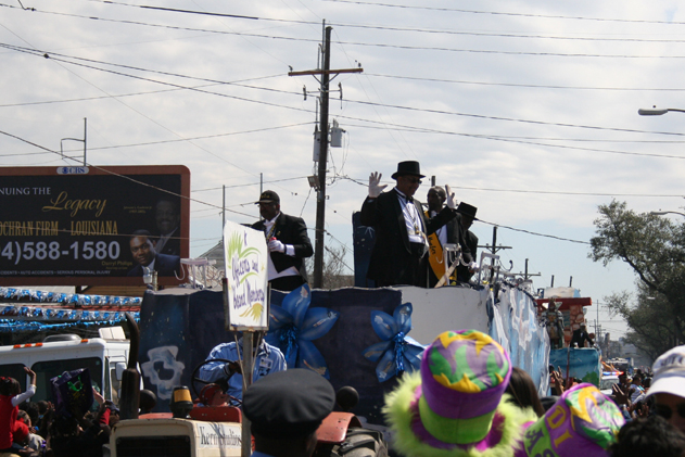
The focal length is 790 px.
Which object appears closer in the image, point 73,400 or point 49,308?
point 73,400

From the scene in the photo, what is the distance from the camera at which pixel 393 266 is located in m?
9.61

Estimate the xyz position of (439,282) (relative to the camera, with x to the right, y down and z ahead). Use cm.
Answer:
(125, 70, 1020)

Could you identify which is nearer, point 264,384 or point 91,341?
point 264,384

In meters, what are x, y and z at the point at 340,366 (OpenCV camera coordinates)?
(-0.02, 1.45, 8.35)

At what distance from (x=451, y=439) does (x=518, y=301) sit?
9.59 metres

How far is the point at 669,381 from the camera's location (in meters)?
2.98

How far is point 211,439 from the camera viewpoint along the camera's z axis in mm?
5460

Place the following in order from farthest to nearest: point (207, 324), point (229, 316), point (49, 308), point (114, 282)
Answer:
point (114, 282)
point (49, 308)
point (207, 324)
point (229, 316)

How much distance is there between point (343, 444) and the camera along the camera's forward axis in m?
5.70

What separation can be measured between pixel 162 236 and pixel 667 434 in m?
32.2

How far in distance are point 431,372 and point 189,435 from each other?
125 inches

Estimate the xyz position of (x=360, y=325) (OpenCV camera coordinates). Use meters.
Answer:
(0.19, 1.01, 8.30)

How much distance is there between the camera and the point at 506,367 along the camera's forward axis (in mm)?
2570

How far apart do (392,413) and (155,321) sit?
7036 millimetres

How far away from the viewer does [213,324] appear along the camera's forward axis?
363 inches

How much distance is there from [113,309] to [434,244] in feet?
63.3

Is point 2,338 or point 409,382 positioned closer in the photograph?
point 409,382

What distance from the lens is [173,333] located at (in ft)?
30.6

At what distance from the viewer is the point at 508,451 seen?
103 inches

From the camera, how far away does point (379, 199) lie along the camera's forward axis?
9499mm

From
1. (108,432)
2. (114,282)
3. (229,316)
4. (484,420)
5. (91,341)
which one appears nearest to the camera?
(484,420)

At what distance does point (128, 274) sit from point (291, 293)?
26224 mm
